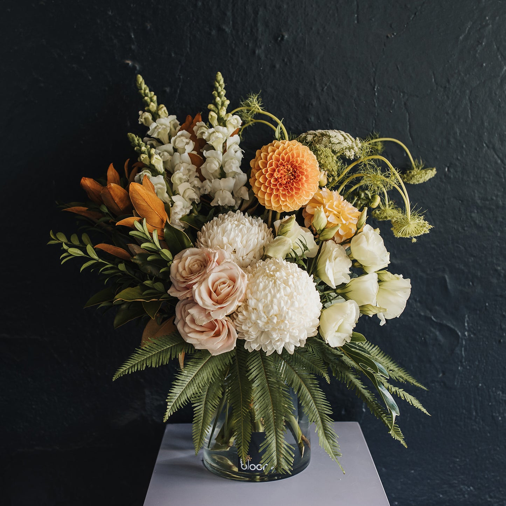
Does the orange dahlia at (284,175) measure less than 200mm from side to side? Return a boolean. true
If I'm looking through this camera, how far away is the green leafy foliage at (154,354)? 837mm
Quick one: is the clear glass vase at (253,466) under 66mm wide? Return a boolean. false
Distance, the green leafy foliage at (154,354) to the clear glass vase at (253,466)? 266mm
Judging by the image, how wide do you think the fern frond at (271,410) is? 50mm
